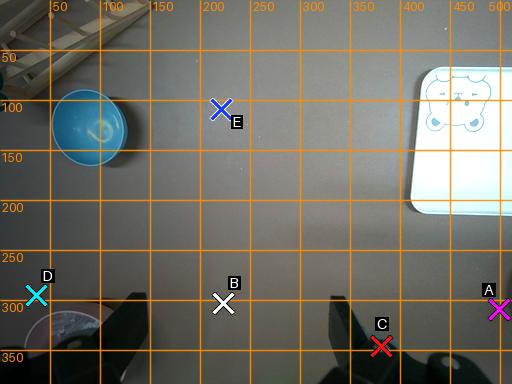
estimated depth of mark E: 58.9 centimetres
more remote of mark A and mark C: mark A
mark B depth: 65.0 centimetres
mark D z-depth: 66.9 centimetres
